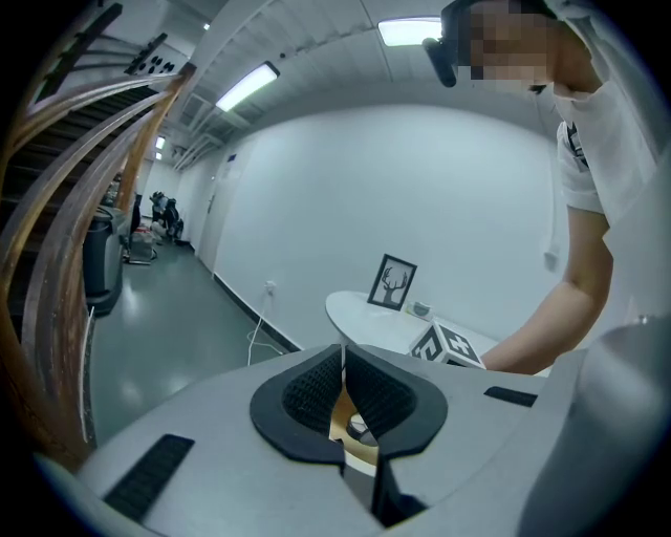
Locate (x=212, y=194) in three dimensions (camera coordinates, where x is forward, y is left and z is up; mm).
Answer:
(2131, 2193, 1243)

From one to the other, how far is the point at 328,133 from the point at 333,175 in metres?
0.485

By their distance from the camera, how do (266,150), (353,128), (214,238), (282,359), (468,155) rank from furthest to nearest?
(214,238) > (266,150) > (353,128) > (468,155) > (282,359)

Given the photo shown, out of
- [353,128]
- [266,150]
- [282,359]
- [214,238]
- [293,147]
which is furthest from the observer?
[214,238]

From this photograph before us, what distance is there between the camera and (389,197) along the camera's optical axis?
89.9cm

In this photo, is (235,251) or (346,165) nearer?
(346,165)

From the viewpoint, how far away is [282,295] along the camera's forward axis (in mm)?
1226

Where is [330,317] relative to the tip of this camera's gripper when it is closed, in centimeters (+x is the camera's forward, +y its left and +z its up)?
(26.8, 3.3, -7.0)

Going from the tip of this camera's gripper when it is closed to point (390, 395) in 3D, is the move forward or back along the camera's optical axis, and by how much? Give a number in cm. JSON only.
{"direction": "back", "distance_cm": 4.6}

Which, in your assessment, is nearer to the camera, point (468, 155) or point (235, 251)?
point (468, 155)

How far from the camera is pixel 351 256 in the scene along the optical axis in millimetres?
986

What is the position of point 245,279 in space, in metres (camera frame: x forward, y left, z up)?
(1.466, 0.963, -0.125)

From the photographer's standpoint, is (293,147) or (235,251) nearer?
(293,147)

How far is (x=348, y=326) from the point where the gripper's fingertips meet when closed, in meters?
0.266

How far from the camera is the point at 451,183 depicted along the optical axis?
74.2cm

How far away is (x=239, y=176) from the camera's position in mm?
1719

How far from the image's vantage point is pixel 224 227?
1754 mm

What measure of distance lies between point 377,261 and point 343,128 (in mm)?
1155

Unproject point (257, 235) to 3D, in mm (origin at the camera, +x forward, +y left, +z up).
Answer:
(1411, 804, 307)

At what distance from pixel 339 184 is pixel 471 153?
0.898 meters

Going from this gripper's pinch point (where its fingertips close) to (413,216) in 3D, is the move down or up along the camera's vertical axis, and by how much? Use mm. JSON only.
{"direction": "up", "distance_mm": 343}

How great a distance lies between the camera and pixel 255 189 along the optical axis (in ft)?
4.937

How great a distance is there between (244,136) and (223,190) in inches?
37.67

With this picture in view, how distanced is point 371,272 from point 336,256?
0.851 feet

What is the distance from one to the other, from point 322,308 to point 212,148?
4267 mm

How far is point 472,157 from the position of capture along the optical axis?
678 mm

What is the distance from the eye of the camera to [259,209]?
1.433 metres
